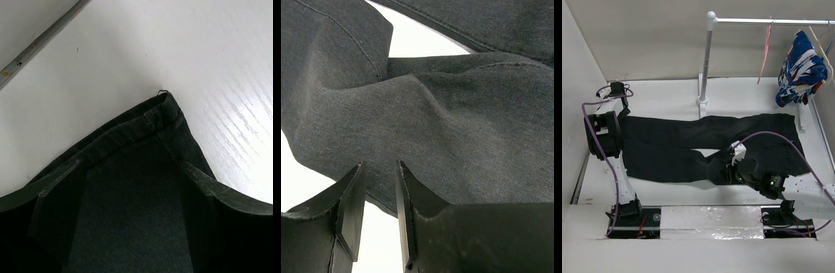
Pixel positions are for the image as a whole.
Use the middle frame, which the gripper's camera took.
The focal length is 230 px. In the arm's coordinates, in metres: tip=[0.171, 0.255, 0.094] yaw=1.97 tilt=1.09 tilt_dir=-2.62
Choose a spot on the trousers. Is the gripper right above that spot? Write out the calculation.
Trousers: at (433, 113)
Spot straight below the gripper: (391, 170)
Gap right in the picture ≈ 0.035 m
Gap up in the picture ≈ 0.039 m
Picture right, in the arm's axes = (cos(yaw), sin(yaw)) = (cos(1.97), sin(1.97)) = (-0.389, 0.921)
Picture up, in the arm's axes = (-sin(yaw), cos(yaw)) = (-0.921, -0.389)
Move = gap right × picture right + gap up × picture up = 0.035 × (-0.389, 0.921) + 0.039 × (-0.921, -0.389) = (-0.050, 0.017) m
New position = tip + move = (0.171, 0.255) + (-0.050, 0.017) = (0.121, 0.272) m
Length of the move = √((-0.050)² + 0.017²) = 0.053 m
Lined up (within 0.02 m)? 0.053 ≥ 0.02, so no
